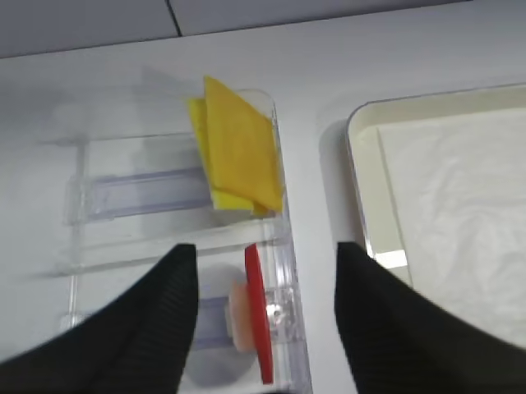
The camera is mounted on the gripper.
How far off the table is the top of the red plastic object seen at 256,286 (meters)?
0.072 m
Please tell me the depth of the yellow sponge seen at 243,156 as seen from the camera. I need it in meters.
0.291 m
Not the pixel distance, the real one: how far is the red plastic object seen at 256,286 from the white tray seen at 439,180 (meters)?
0.185 m
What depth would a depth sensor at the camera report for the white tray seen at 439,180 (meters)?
0.334 m
